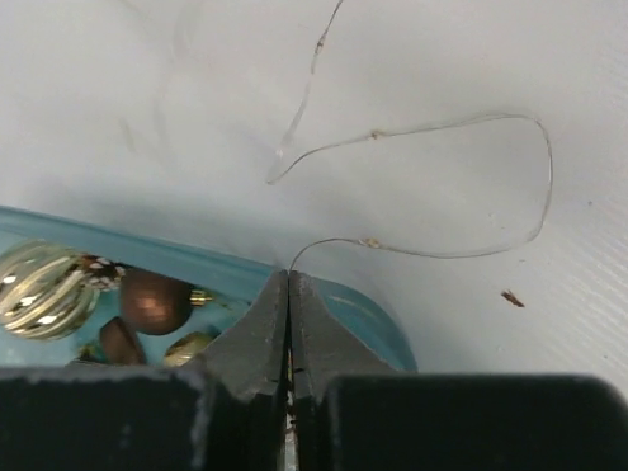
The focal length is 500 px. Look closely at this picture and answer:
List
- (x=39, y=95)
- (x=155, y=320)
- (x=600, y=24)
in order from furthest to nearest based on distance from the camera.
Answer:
1. (x=39, y=95)
2. (x=155, y=320)
3. (x=600, y=24)

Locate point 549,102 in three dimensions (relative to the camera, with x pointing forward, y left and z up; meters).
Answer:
(0.209, -0.098, 0.056)

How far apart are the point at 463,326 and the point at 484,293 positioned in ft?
0.06

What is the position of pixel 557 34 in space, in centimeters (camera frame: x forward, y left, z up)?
(20.4, -9.9, 8.2)

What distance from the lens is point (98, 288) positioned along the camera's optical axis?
343 mm

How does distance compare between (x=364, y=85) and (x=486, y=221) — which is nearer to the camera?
(x=486, y=221)

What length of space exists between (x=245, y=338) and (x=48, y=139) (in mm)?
392

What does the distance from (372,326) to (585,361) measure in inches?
3.86

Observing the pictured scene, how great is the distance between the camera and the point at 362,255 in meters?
0.27

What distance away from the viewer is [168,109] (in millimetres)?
326

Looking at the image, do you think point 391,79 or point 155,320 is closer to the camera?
point 391,79

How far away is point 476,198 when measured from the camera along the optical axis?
0.23 m

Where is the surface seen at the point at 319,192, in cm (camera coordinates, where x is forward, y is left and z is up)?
(27.3, -0.2, 2.4)

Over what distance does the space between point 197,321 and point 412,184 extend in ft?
0.56

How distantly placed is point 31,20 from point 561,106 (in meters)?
0.41

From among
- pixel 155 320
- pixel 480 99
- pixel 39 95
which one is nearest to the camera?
pixel 480 99

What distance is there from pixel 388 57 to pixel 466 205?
81 mm

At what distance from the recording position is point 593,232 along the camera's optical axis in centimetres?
20.8

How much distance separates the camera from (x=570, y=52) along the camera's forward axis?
203mm

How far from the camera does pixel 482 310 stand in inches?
9.29

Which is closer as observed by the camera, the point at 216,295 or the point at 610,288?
the point at 610,288

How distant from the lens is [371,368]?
0.08 m

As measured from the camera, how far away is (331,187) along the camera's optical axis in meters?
0.27
